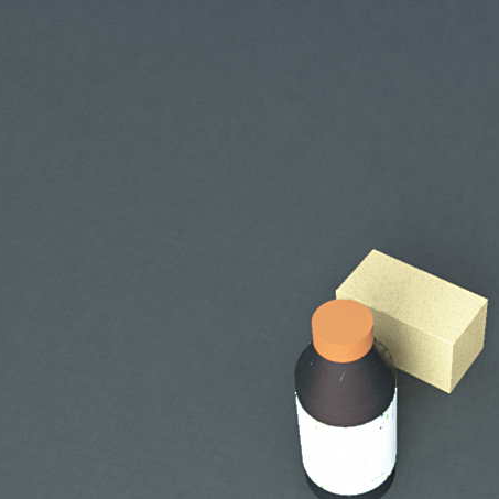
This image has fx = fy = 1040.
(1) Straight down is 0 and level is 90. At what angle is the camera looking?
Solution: 46°
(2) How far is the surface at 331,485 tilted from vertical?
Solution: 0°
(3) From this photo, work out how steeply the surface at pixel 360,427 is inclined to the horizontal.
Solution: 89°
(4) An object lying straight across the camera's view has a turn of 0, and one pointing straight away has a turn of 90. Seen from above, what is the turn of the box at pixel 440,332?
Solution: 37°
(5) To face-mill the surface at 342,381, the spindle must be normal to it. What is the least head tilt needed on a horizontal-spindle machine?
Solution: 27°
